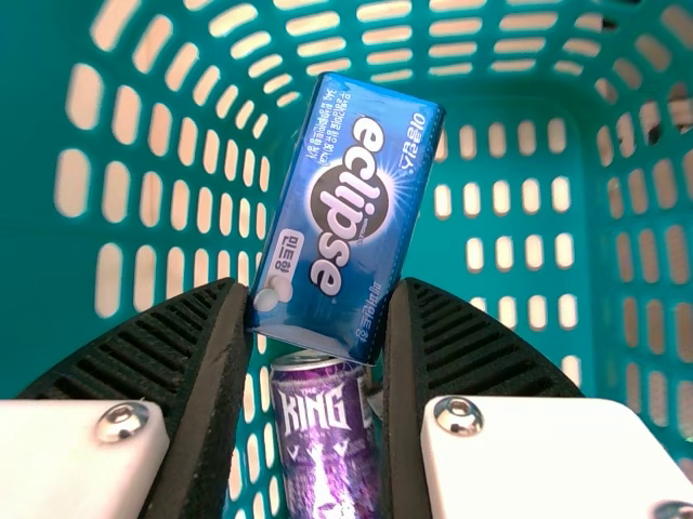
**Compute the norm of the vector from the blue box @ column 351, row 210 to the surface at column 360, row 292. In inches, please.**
About 0.9 inches.

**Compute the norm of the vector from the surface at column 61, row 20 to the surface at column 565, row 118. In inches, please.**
About 10.3 inches.

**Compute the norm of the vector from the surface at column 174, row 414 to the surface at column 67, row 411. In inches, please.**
About 0.6 inches.

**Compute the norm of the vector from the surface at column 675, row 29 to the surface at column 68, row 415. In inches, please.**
About 9.4 inches.

